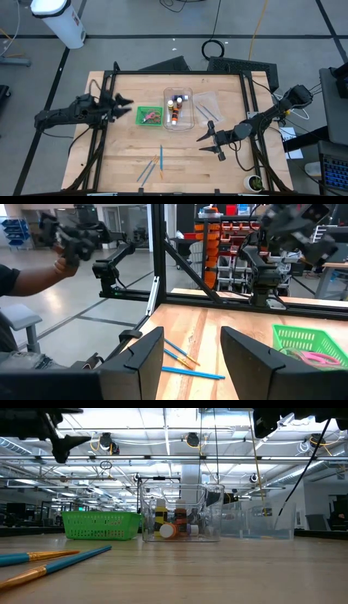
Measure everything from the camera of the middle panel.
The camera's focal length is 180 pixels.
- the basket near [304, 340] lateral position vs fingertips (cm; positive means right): 30
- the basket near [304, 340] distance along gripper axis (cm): 26
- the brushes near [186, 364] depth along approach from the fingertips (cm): 22
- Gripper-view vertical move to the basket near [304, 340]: down
